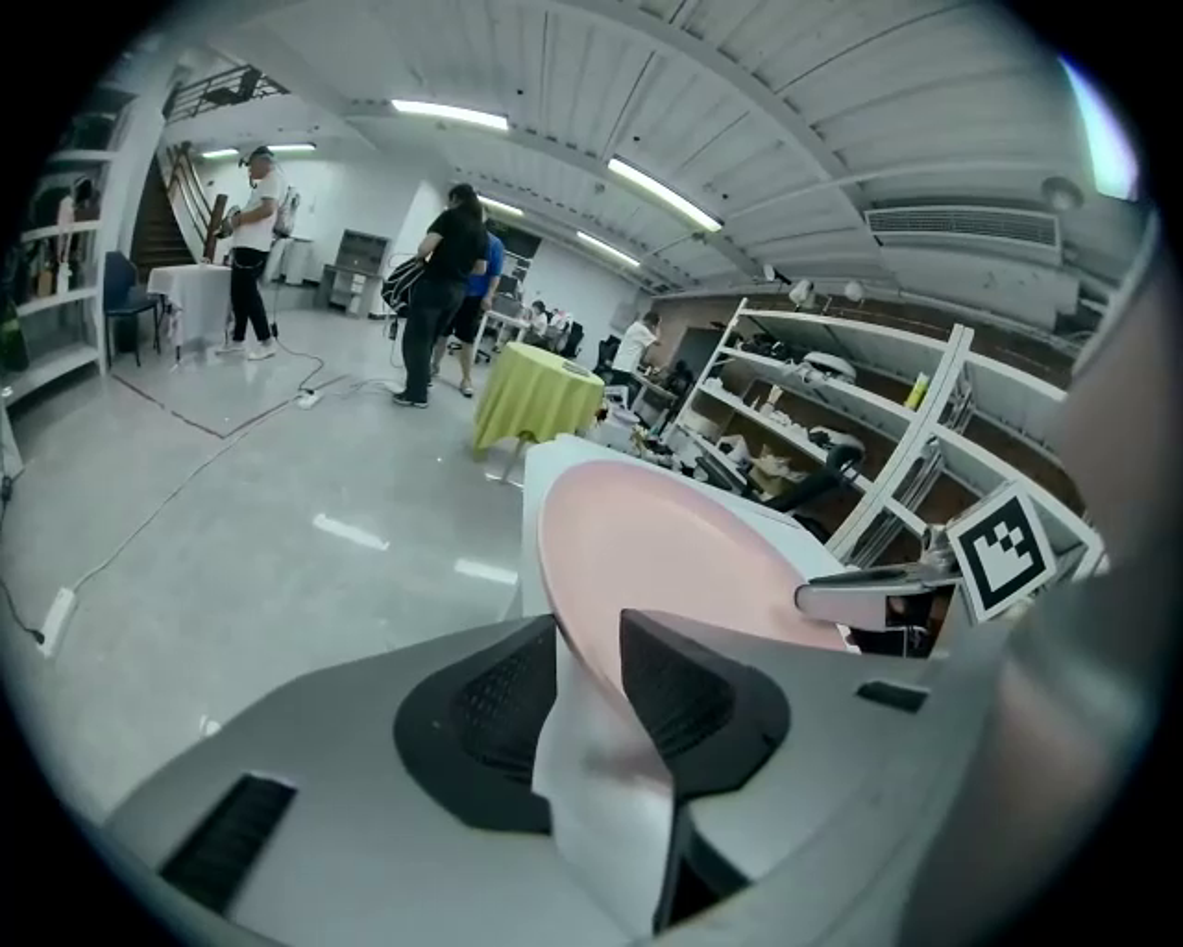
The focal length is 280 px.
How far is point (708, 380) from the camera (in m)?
2.632
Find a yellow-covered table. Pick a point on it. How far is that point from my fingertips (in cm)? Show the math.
Where the fingertips would meet: at (609, 600), depth ~ 11.0 cm
Yellow-covered table: at (536, 396), depth ~ 133.4 cm
Ahead = object depth - fingertip depth = 133.4 - 11.0 = 122.4 cm
Right of the fingertips ~ -27.1 cm
Down from the fingertips ~ -42.3 cm
Straight-line distance = sqrt(ahead**2 + right**2 + down**2) = sqrt(122.4**2 + (-27.1)**2 + (-42.3)**2) = 132.3 cm
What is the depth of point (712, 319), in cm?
389.0
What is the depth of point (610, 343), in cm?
422.5
